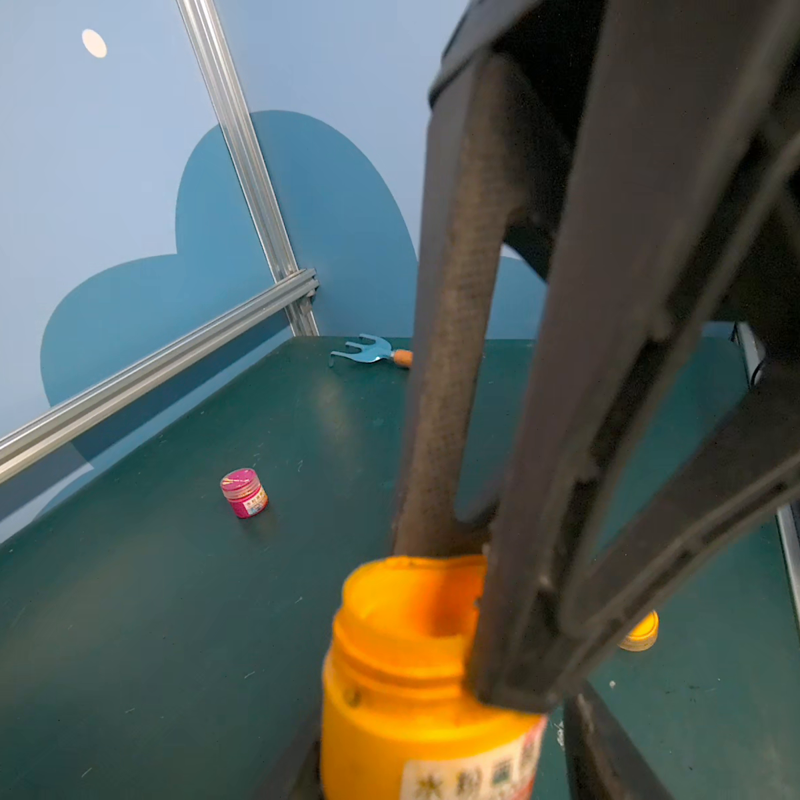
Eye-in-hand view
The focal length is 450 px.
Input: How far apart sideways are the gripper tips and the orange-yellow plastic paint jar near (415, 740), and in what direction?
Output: left: 5 millimetres
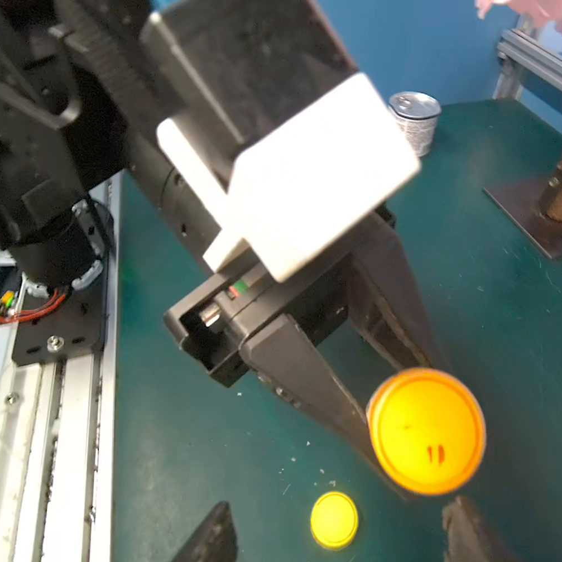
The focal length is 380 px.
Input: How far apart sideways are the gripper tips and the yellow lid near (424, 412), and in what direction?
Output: right: 27 millimetres
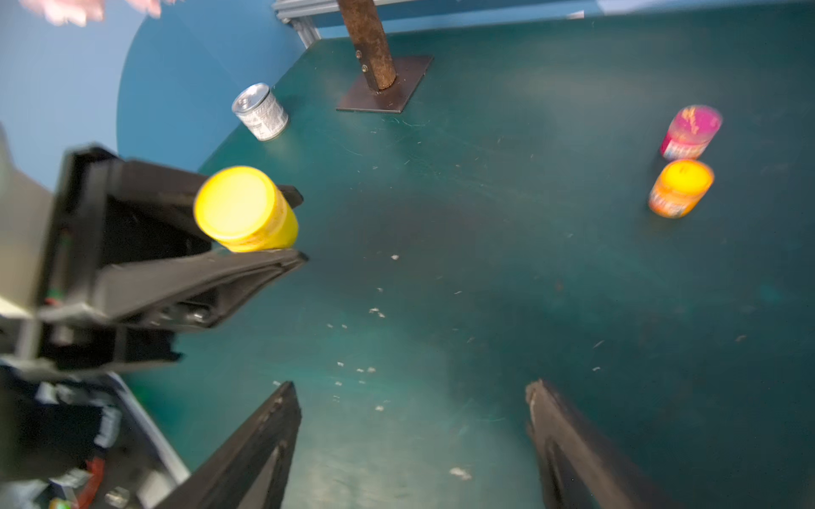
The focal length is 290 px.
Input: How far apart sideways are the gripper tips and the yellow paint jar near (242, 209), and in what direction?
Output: left: 70 millimetres
